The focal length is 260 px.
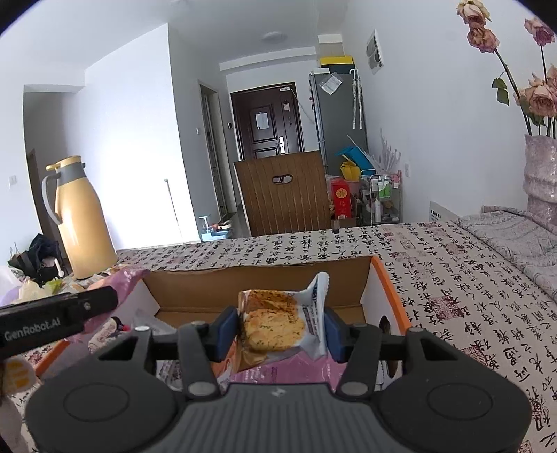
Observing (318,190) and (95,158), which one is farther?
(95,158)

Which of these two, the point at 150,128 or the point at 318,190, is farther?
the point at 150,128

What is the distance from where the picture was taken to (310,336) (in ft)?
0.38

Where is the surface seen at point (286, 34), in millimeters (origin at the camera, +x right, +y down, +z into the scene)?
(97, -3068, 2699)

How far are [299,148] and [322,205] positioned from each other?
11.677 ft

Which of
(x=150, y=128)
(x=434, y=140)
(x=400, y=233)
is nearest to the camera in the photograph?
(x=400, y=233)

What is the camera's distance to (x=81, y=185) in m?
0.48

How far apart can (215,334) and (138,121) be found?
300.5 cm

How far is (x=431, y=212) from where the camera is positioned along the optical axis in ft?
4.20

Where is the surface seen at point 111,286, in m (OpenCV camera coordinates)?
(-0.130, 0.027, 0.170)

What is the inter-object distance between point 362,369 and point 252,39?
4.14 m

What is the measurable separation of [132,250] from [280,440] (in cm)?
76.2

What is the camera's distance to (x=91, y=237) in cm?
50.9

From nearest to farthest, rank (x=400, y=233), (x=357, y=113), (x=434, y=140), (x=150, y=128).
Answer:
(x=400, y=233) → (x=434, y=140) → (x=150, y=128) → (x=357, y=113)

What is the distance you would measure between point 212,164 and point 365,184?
86.16 inches

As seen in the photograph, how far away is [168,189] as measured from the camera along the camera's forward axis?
2543 millimetres

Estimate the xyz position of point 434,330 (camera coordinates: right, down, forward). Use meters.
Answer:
(0.172, 0.087, 0.241)

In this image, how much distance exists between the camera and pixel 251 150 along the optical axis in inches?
171.88

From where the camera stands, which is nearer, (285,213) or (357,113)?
(285,213)

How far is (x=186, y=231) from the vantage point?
272.0 centimetres

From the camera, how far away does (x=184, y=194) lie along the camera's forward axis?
256.6 centimetres

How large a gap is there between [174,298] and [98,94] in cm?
332.9

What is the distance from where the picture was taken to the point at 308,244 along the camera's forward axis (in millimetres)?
523
